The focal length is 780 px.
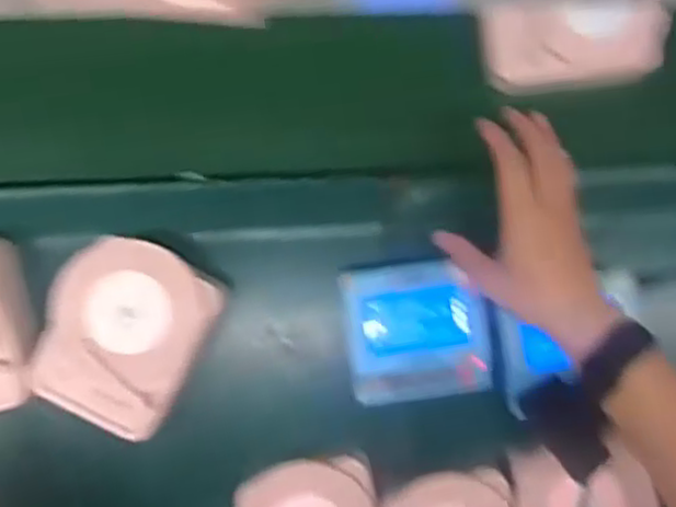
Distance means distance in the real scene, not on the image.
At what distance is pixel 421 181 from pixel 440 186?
0.017 m

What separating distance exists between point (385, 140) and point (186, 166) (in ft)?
0.549

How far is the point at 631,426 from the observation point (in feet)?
1.528

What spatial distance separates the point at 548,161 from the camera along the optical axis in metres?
0.521

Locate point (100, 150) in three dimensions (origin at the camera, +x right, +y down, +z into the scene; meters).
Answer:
(-0.190, -0.084, 0.657)

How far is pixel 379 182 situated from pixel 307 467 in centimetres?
22.7

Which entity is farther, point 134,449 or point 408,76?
point 134,449

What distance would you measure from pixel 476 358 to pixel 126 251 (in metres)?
0.265

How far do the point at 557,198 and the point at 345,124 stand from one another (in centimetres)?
20.0

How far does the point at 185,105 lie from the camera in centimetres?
65.6

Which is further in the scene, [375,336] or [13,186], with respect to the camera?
[13,186]

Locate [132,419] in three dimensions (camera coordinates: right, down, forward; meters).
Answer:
(-0.147, 0.120, 0.588)

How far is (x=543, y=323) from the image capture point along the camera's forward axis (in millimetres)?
497

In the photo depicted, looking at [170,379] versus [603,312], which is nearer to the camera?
[603,312]

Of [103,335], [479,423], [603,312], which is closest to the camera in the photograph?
[603,312]

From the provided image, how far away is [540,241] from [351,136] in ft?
0.662

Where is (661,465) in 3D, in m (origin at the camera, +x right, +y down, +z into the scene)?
(0.194, 0.128, 0.456)

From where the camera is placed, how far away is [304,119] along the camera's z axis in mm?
650

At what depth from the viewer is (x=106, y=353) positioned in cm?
57.7

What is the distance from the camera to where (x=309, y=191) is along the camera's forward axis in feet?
2.147

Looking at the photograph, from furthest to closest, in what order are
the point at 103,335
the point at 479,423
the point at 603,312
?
the point at 479,423, the point at 103,335, the point at 603,312

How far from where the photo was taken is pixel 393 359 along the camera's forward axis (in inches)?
23.19

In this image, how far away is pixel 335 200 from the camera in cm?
64.7
